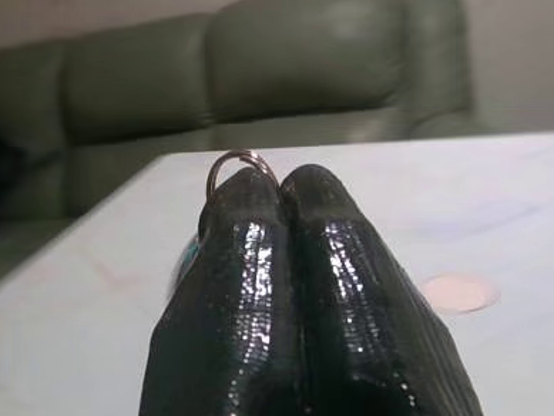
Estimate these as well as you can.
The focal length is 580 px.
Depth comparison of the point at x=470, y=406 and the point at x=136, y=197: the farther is the point at x=136, y=197.
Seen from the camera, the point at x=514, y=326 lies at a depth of 359 mm.
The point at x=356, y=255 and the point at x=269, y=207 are 16 mm apart.
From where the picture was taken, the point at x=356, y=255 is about 72 mm away.
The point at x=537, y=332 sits 350 mm from the camera.
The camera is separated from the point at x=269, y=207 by 82 mm.
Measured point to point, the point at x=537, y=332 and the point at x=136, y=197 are 502 mm apart.
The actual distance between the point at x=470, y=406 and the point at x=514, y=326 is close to 319 mm.
